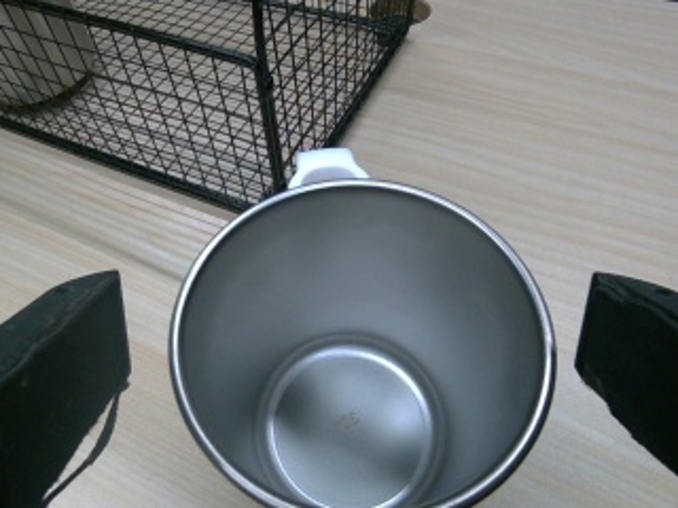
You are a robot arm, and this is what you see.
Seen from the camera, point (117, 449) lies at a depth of 183 millimeters.
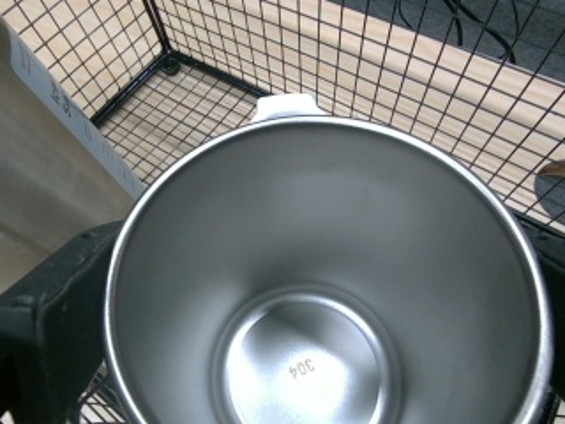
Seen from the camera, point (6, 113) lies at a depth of 93 millimeters.
